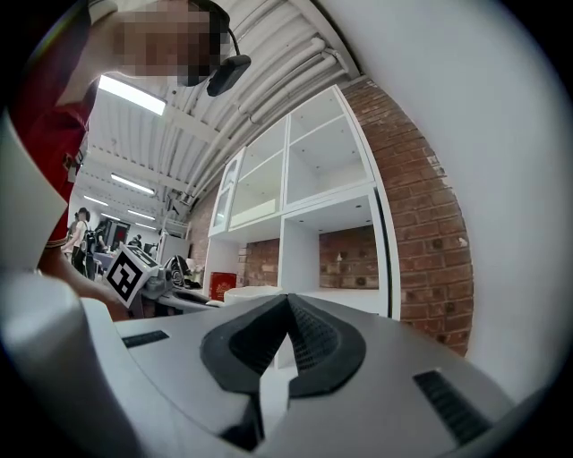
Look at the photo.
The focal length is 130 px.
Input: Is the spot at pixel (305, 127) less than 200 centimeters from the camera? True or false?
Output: True.
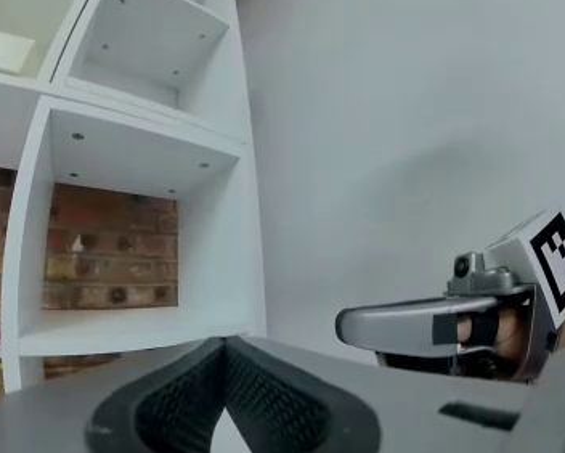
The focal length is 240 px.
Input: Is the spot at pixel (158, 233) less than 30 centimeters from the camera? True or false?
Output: False.
